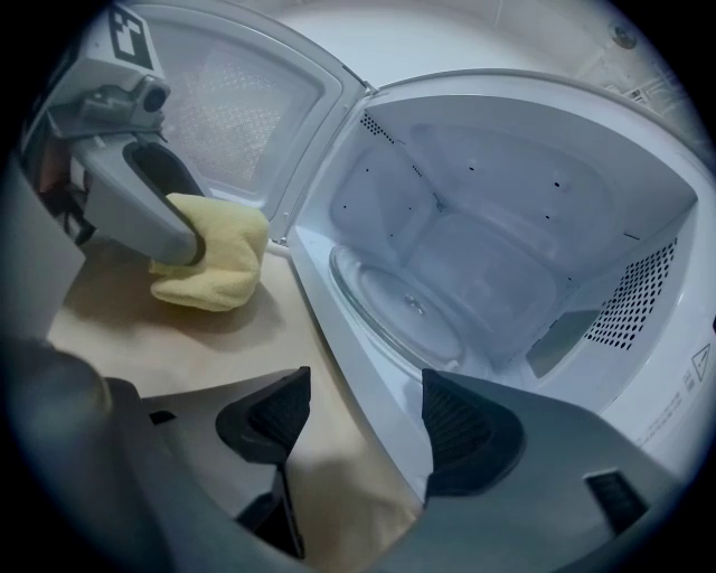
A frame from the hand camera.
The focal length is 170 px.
**Question:** Any idea how far pixel (260, 345) is from pixel (293, 138)?
1) 0.153 m
2) 0.105 m
3) 0.223 m
4) 0.326 m
**Answer:** 3)

**Question:** How much further away from here is pixel (445, 271) than pixel (256, 166)?
1) 0.166 m
2) 0.086 m
**Answer:** 1)

**Question:** Quick one: pixel (271, 321) or pixel (260, 345), which is farther out from the camera?
1) pixel (271, 321)
2) pixel (260, 345)
**Answer:** 1)

**Question:** Find the distance between pixel (271, 321) and pixel (445, 271).
1) 0.319 m
2) 0.604 m
3) 0.169 m
4) 0.089 m
**Answer:** 1)

**Question:** What's the depth of pixel (293, 138) in this frame?
1) 0.074 m
2) 0.106 m
3) 0.152 m
**Answer:** 3)

**Question:** What depth would a depth sensor at the camera report for pixel (267, 360)?
1) 0.118 m
2) 0.057 m
**Answer:** 1)

**Question:** what depth is pixel (349, 300) at
1) 0.270 m
2) 0.140 m
**Answer:** 2)

